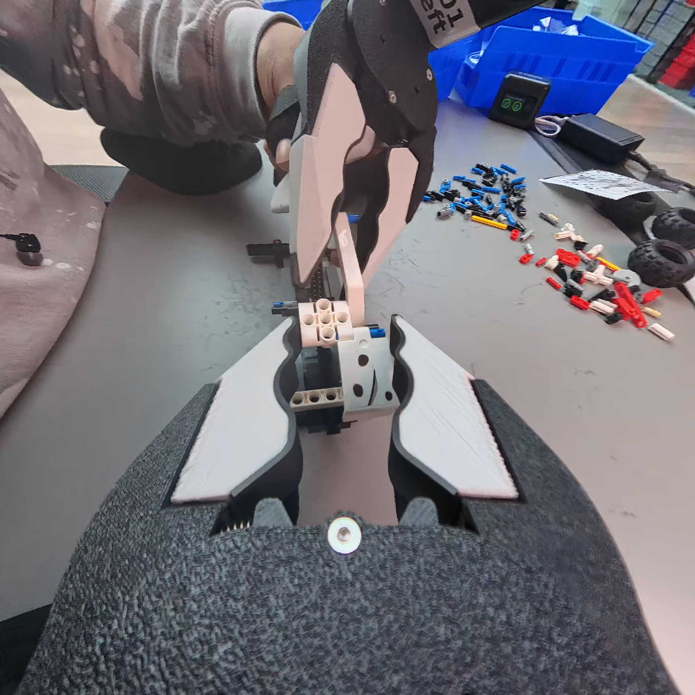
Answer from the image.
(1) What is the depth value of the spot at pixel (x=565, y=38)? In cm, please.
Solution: Roughly 45.8cm.
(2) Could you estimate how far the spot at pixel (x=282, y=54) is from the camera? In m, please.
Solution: Close to 0.191m.
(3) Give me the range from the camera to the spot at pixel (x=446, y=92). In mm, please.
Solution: 526mm.
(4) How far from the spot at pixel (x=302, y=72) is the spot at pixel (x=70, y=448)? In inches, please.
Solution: approx 9.3in
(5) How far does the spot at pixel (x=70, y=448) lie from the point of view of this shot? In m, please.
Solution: Its depth is about 0.172m.
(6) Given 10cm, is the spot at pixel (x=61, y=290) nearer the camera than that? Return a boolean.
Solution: False
